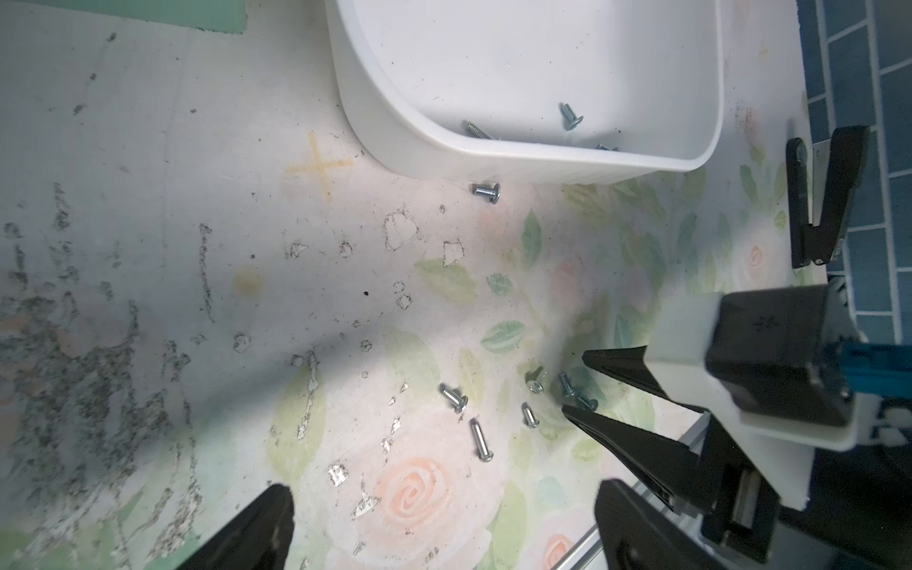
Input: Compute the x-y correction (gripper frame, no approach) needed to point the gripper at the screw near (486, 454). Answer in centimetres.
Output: It's 2.5 cm to the right and 8.7 cm down.
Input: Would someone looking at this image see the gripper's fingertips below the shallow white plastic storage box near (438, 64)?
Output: Yes.
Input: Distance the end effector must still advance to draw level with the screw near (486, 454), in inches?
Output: Approximately 3.2 in.
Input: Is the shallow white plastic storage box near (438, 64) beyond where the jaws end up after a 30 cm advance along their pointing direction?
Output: No
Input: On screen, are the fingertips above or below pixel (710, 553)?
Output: The fingertips appear above pixel (710, 553) in the image.
